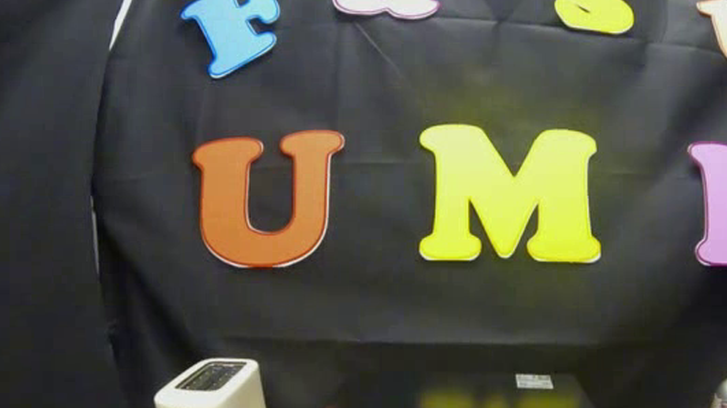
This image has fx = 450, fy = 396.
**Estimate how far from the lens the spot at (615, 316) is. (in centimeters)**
67.8 cm

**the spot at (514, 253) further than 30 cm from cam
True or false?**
True

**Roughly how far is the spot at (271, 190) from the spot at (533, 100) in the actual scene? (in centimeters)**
52.7 cm

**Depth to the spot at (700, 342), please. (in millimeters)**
632 mm

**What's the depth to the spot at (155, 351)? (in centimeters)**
80.6 cm

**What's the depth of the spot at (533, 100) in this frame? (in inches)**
30.7 in

